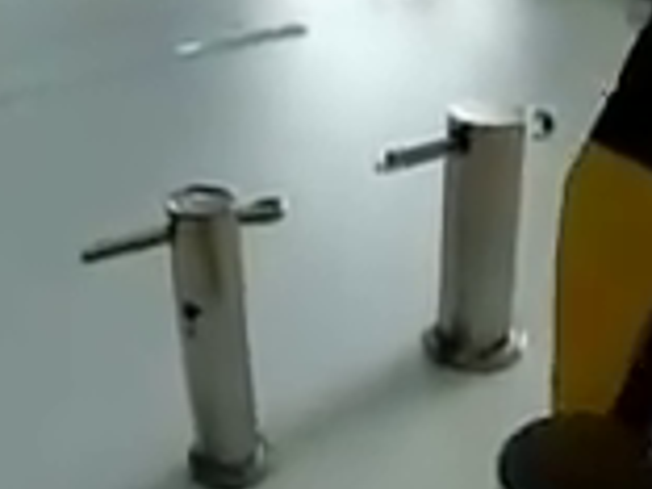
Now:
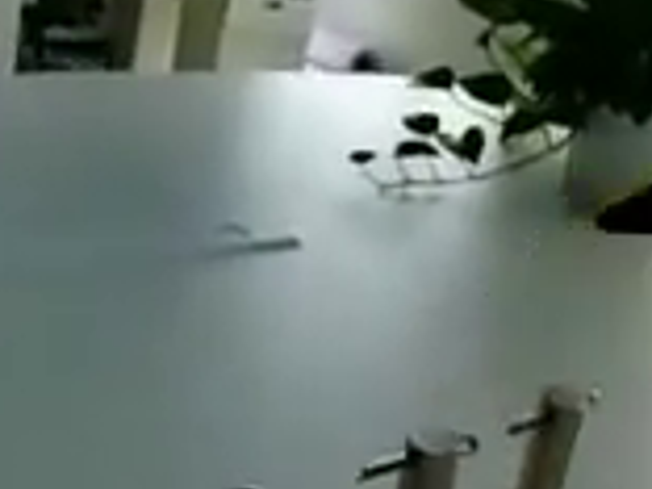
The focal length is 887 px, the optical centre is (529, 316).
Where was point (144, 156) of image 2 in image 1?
out of view
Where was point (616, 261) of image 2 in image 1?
out of view
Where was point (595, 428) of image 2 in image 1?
out of view
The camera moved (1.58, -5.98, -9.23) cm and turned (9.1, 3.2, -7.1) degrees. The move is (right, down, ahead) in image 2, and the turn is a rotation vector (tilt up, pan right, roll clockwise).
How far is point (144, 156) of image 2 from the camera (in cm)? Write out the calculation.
Same point in image 1: out of view, so can't triangulate
Depth by eye ≈ 74.0 cm
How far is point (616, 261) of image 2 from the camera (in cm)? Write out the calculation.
Same point in image 1: out of view, so can't triangulate
Depth by eye ≈ 77.2 cm
